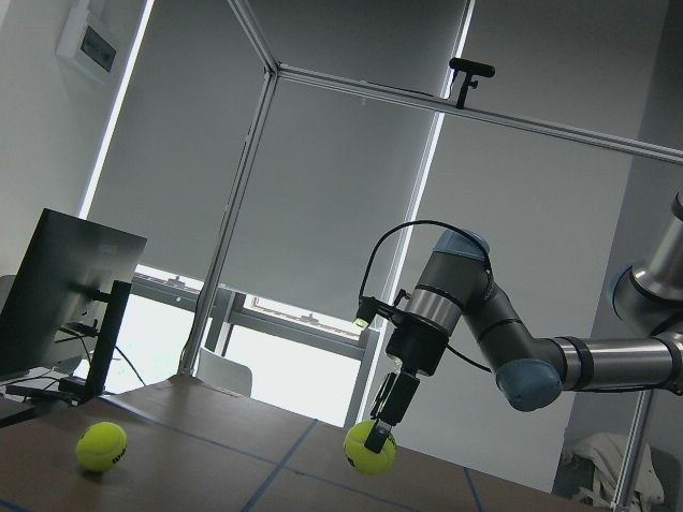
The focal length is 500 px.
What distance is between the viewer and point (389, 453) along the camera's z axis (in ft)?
2.016

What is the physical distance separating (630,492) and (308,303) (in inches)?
66.78

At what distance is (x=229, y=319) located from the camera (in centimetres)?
280.0

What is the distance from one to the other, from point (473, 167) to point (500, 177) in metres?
0.147

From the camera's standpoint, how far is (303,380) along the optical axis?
9.071 ft

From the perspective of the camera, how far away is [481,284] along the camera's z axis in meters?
0.701

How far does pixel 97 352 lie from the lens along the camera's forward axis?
1.109 metres

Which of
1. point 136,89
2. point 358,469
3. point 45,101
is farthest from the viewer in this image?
point 136,89

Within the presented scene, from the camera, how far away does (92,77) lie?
2.450 m

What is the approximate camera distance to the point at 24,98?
211.1 cm

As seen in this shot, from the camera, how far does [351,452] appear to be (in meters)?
0.610

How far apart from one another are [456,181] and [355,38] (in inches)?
37.63

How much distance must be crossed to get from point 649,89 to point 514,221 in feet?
3.196

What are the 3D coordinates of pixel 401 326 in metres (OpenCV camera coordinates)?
(0.080, 0.095, 0.668)

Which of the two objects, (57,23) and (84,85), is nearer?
(57,23)

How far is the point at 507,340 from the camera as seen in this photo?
0.679 metres

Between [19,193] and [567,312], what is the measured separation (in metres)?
2.600

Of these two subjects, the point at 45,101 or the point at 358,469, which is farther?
the point at 45,101

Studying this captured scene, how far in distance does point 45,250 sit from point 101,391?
0.374 m

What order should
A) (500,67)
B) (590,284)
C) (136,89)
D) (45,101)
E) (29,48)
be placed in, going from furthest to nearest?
1. (136,89)
2. (500,67)
3. (590,284)
4. (45,101)
5. (29,48)

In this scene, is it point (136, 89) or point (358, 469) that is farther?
point (136, 89)

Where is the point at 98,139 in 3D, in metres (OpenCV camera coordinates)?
(-1.290, -0.621, 2.647)

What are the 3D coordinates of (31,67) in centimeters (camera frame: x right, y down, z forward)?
(-131.3, -80.2, 210.8)
